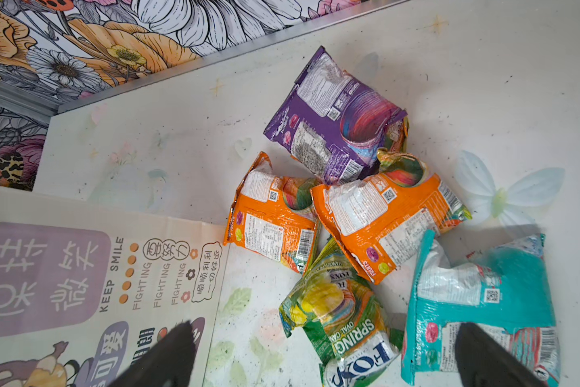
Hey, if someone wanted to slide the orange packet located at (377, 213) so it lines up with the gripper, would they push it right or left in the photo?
left

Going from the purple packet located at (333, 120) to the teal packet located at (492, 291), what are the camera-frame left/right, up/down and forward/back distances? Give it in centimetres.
right 13.8, then down 15.6, then back 7.5

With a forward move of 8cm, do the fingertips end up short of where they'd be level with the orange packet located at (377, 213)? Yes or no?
yes

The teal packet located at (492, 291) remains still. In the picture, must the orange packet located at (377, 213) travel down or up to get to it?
down

